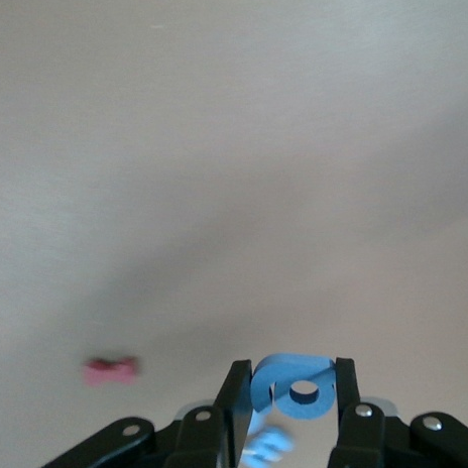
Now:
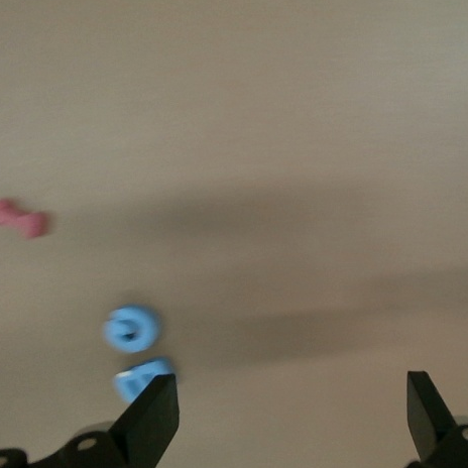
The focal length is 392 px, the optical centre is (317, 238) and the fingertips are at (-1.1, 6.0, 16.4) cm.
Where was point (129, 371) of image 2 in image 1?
[254, 448]
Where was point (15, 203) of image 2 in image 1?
[100, 359]
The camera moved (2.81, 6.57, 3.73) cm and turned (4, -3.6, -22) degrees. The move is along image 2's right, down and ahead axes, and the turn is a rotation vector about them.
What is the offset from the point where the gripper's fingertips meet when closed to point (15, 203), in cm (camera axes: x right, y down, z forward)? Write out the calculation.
Same point in image 1: (100, 359)
Lens distortion: small
With the camera's turn undone = (100, 359) rotated by (-4, 3.6, 22) degrees = (94, 299)
Parallax in y = 299 - 203 = 96 px
Pixels from centre = 299 - 238 = 61 px
Depth = (focal length × move down - pixels from centre × move ahead) / parallax = (392 × 6.57 - 61 × 3.73) / 96 = (2575.44 - 227.53) / 96 = 2347.91 / 96 = 24.5 cm
Right of the camera ≈ -19.2 cm
Down from the camera ≈ -2.2 cm
Offset = (right, down, depth) - fingertips = (-19.2, -2.2, 24.5) - (-1.1, 6.0, 16.4) = (-18.1, -8.2, 8.1) cm
If I closed now, would that point be between the fingertips? no
